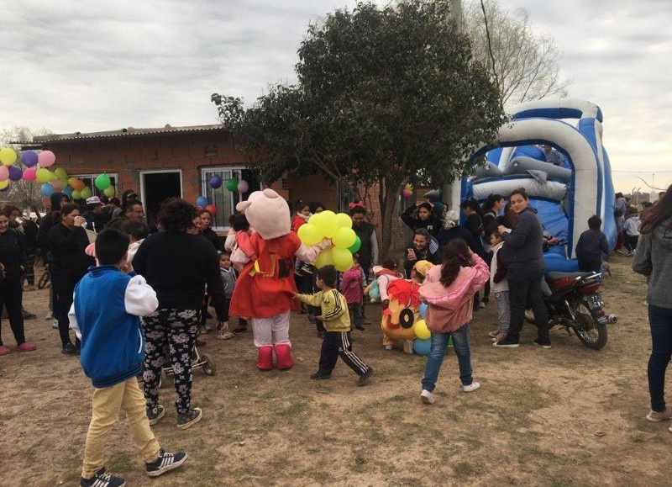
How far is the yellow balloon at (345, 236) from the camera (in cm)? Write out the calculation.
Edges: (331, 238), (356, 237)
Physical span: about 28.1 cm
Span in the image = sqrt((356 - 331)^2 + (238 - 237)^2) = 25 px
Focal length: about 490 px
Distance from the camera = focal length * physical span / span in the image = 490 * 28.1 / 25 = 550.8 cm
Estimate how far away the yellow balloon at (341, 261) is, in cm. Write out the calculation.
Edges: (342, 249), (342, 272)
Physical span: about 25.8 cm
Span in the image = 272 - 249 = 23 px
Distance from the camera = focal length * physical span / span in the image = 490 * 25.8 / 23 = 549.7 cm
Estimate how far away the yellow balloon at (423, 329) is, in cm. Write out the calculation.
Edges: (422, 319), (422, 339)
Physical span: about 22.9 cm
Span in the image = 339 - 319 = 20 px
Distance from the camera = focal length * physical span / span in the image = 490 * 22.9 / 20 = 561.0 cm
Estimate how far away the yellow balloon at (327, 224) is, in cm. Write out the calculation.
Edges: (328, 210), (328, 238)
Physical span: about 30.6 cm
Span in the image = 238 - 210 = 28 px
Distance from the camera = focal length * physical span / span in the image = 490 * 30.6 / 28 = 535.5 cm
